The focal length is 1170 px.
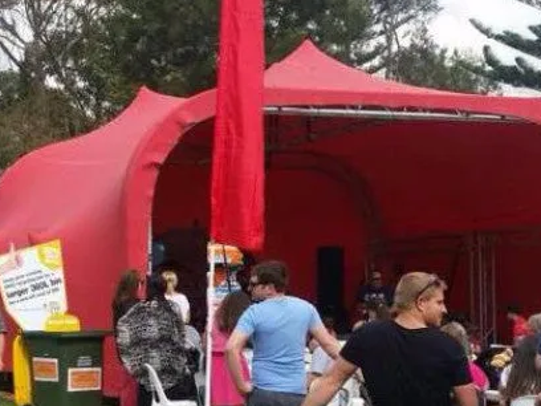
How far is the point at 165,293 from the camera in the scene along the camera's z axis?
10164 mm

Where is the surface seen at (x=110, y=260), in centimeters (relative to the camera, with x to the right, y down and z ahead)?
(-178, 64, 1307)

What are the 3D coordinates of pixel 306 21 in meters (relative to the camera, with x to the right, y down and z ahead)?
(0.99, -4.93, 31.99)

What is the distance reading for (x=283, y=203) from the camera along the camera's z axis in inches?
826

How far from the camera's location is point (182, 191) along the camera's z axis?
19538 mm

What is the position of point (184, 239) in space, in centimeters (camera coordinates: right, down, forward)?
(-143, 61, 1961)

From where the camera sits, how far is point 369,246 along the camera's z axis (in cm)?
2127

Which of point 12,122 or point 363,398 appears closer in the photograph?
point 363,398

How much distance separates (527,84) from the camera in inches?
1394

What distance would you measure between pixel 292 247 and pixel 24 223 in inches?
285

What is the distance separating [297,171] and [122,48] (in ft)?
37.6

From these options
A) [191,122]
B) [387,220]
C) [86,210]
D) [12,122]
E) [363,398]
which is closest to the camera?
[363,398]

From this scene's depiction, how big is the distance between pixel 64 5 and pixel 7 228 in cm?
1760

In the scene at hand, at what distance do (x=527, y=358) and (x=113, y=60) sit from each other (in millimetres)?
25364

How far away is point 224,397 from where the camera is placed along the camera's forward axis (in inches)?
342

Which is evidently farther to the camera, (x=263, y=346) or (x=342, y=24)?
(x=342, y=24)

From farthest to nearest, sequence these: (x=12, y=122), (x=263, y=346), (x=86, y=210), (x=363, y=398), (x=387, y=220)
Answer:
(x=12, y=122)
(x=387, y=220)
(x=86, y=210)
(x=363, y=398)
(x=263, y=346)

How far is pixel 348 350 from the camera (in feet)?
14.4

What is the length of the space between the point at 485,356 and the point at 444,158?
918 centimetres

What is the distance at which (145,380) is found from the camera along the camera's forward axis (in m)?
9.96

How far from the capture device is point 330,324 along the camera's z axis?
11774 millimetres

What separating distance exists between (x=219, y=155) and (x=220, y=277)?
463 cm

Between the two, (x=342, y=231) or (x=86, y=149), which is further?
(x=342, y=231)
